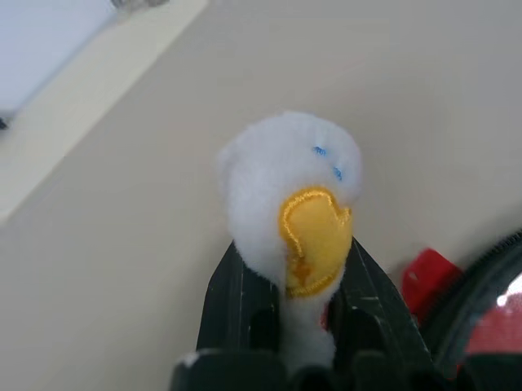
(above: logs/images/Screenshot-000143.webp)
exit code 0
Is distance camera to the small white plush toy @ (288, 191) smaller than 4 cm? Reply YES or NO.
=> NO
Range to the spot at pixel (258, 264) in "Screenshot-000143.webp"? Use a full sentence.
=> The spot at pixel (258, 264) in "Screenshot-000143.webp" lies at roughly 6.5 cm from the camera.
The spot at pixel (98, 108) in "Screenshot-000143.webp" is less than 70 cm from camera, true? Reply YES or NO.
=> YES
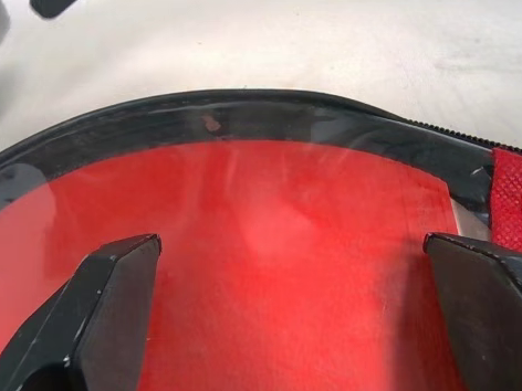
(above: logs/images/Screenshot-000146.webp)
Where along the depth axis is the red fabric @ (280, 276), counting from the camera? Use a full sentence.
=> The depth of the red fabric @ (280, 276) is 10.5 cm.
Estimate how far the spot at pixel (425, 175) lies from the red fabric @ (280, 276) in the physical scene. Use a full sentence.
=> The spot at pixel (425, 175) lies at a distance from the red fabric @ (280, 276) of about 5.2 cm.
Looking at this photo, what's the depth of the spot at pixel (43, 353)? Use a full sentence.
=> The spot at pixel (43, 353) sits 5.8 cm from the camera.
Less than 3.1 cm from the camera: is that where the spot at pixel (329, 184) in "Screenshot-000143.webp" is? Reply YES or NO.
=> NO
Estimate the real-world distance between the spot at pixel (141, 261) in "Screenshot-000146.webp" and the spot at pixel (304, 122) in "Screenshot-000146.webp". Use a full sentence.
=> The distance separating the spot at pixel (141, 261) in "Screenshot-000146.webp" and the spot at pixel (304, 122) in "Screenshot-000146.webp" is roughly 6.9 cm.
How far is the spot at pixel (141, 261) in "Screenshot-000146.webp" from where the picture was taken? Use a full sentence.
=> The scene depth at the spot at pixel (141, 261) in "Screenshot-000146.webp" is 9.0 cm.
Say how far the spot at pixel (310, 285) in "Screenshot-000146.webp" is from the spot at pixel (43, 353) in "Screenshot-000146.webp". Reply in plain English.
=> Straight-line distance, the spot at pixel (310, 285) in "Screenshot-000146.webp" to the spot at pixel (43, 353) in "Screenshot-000146.webp": 6.1 cm.
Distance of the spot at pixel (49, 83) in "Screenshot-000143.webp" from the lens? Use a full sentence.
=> The photo places the spot at pixel (49, 83) in "Screenshot-000143.webp" at a depth of 48.9 cm.
